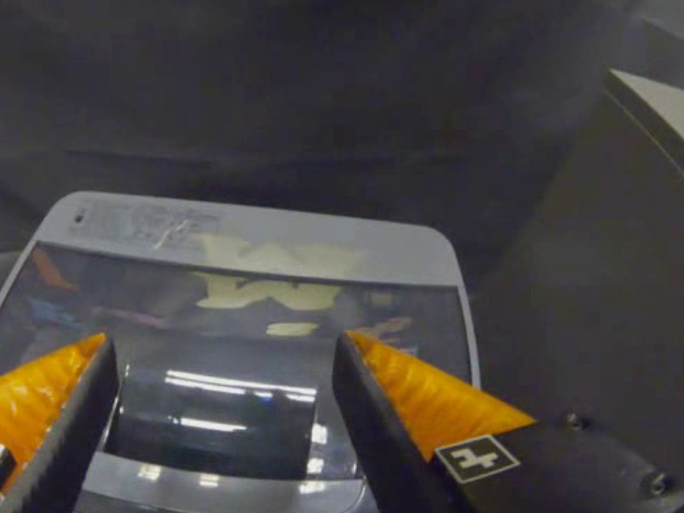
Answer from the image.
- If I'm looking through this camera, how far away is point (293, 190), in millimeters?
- Looks like 696 mm.
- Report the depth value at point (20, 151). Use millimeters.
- Maybe 550 mm.
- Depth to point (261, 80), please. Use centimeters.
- Its depth is about 52.0 cm.
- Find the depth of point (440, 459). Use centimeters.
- It's 9.3 cm away.
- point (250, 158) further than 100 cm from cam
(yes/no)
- No.
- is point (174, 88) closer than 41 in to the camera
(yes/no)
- Yes.
